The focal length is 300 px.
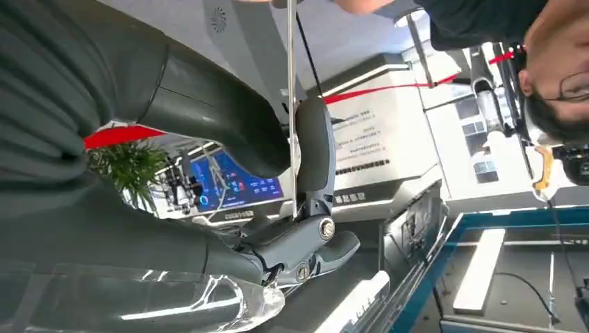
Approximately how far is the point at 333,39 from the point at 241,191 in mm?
3068

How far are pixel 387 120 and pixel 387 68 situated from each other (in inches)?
33.41

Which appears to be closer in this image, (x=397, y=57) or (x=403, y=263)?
(x=403, y=263)

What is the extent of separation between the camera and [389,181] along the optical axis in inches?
207.45

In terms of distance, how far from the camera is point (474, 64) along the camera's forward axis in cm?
161.8

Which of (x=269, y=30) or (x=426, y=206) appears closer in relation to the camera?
(x=269, y=30)

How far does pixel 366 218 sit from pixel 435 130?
1.968 m

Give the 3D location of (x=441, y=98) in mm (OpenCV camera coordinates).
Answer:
(2533, -1222, 5177)

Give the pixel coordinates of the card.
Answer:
(292, 104)

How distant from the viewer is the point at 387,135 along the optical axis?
5068 millimetres

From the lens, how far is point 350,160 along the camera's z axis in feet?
18.266

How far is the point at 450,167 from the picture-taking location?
519.8cm

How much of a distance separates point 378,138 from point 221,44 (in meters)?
4.331

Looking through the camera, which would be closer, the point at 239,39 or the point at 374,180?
the point at 239,39

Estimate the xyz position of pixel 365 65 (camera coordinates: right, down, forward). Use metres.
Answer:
(1.177, -1.721, 4.998)

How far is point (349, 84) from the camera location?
204.79 inches

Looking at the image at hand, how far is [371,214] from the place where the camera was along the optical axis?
5367 mm

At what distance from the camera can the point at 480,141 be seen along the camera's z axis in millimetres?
4851
